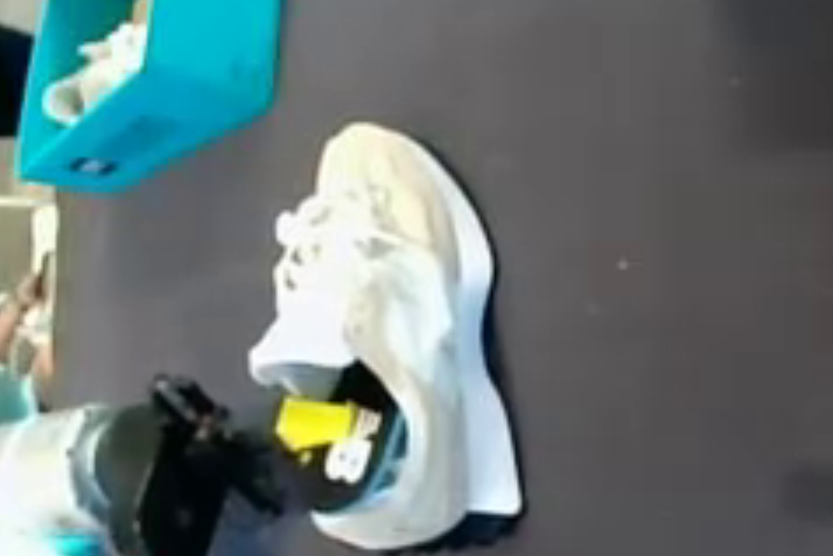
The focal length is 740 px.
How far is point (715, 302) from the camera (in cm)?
37.5
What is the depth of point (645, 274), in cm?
40.2
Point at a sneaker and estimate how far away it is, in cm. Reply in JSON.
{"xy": [386, 250], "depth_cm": 42.3}
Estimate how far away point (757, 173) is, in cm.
36.0
